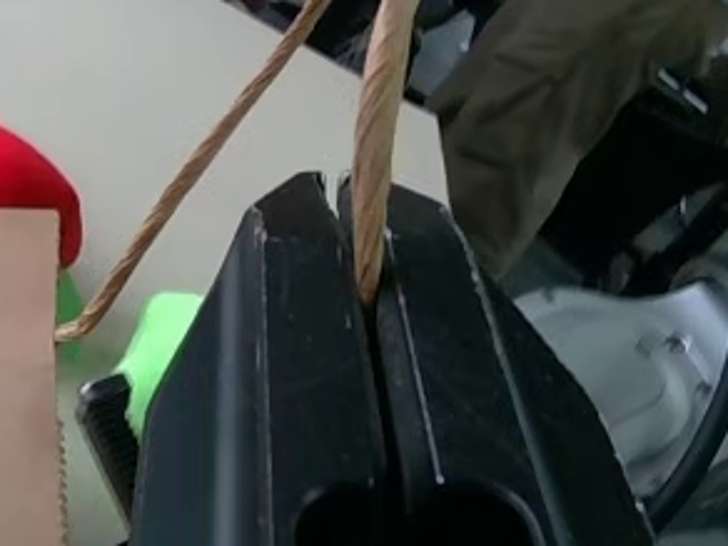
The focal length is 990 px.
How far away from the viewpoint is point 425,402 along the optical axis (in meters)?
0.065

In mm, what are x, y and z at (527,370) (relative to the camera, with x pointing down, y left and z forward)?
(7, -11, 71)

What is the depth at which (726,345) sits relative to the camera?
0.285 meters

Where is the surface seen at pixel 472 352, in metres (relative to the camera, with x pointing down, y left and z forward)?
(0.005, -0.007, 0.070)

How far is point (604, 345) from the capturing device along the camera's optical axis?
0.288 m

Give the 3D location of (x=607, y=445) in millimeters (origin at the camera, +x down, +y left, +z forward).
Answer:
(11, -16, 69)

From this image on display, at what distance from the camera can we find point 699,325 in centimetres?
29.0

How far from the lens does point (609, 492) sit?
67mm

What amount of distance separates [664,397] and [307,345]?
0.230 metres

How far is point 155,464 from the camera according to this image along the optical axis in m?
0.064

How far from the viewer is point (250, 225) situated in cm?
7.8

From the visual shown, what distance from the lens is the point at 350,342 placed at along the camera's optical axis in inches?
2.68

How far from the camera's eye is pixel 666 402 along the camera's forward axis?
280 millimetres
